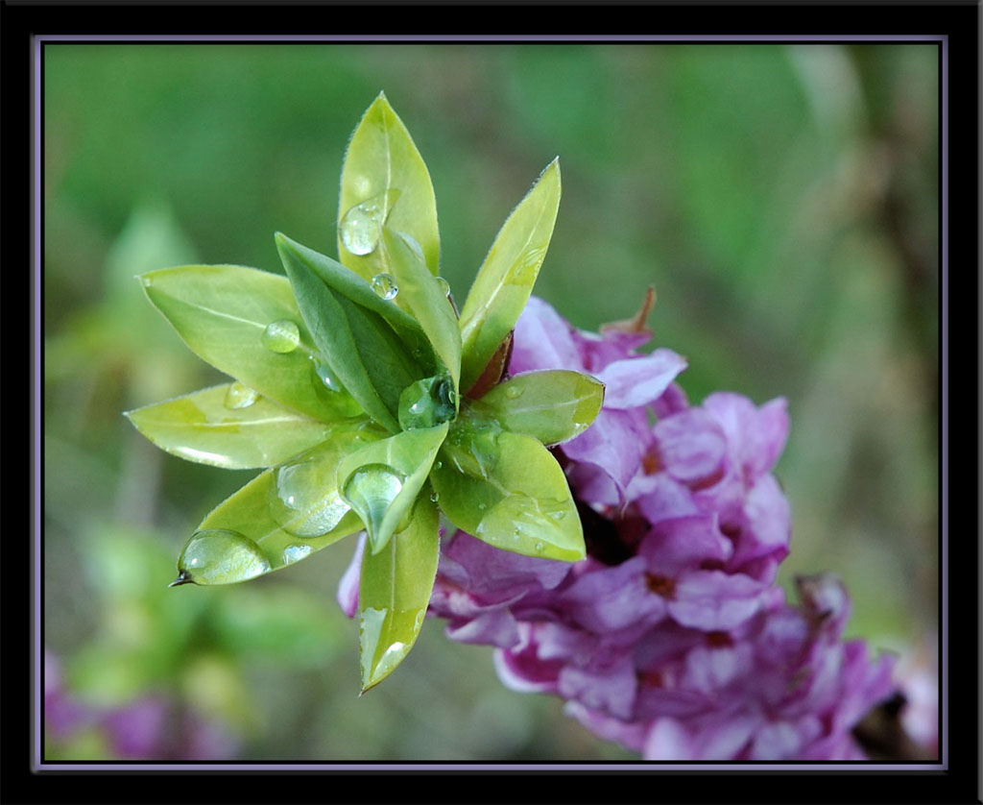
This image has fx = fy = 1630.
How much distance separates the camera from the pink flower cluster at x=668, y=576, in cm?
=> 12.7
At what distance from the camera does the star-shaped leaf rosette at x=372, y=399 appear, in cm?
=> 11.2
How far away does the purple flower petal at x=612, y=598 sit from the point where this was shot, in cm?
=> 12.5
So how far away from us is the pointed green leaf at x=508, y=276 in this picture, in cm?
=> 11.3
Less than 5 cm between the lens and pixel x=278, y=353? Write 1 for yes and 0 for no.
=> 0
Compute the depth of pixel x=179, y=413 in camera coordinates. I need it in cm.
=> 11.7
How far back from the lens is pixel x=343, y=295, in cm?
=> 10.9
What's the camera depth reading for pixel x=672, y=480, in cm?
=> 12.7
